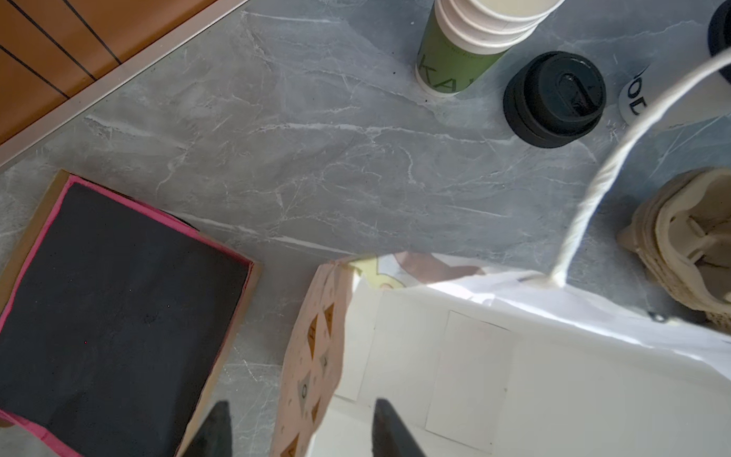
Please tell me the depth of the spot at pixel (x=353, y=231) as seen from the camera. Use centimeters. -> 38 centimeters
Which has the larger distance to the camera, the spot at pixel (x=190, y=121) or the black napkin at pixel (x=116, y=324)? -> the spot at pixel (x=190, y=121)
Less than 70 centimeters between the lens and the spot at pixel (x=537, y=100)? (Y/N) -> Y
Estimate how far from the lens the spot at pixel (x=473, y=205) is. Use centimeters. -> 40 centimeters
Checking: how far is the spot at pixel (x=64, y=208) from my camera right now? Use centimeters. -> 29 centimeters
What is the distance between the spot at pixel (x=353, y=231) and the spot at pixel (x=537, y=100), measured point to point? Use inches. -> 9 inches
